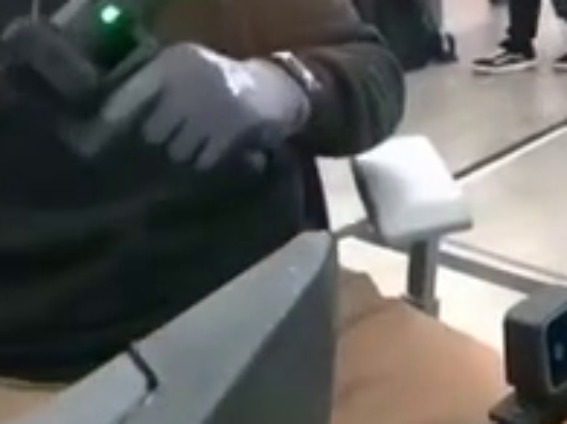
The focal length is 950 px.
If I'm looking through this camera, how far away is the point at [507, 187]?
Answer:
Roughly 299.0 cm.
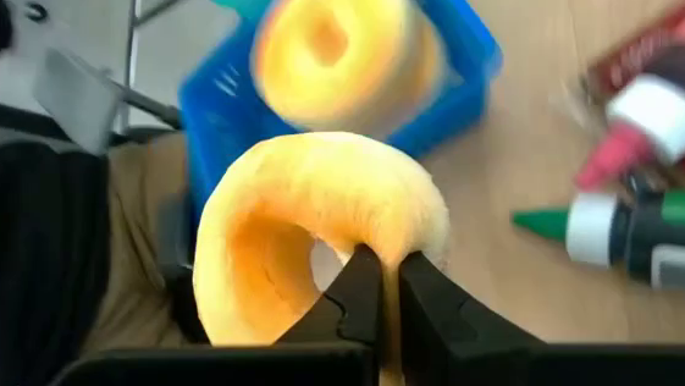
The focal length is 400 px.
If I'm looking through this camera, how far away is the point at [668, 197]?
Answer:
Roughly 12.8 cm.
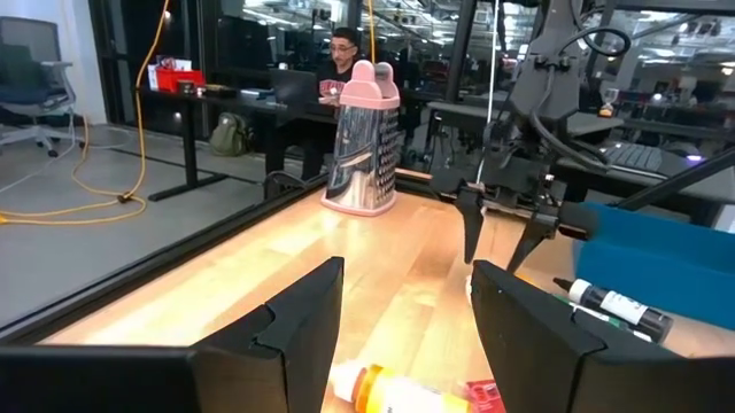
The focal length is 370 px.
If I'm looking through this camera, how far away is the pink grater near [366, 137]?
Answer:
Roughly 60.5 cm.
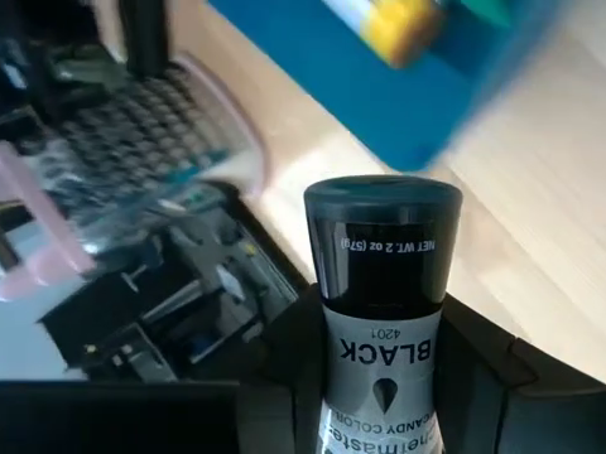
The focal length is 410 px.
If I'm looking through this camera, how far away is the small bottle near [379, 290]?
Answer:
Roughly 7.4 cm.
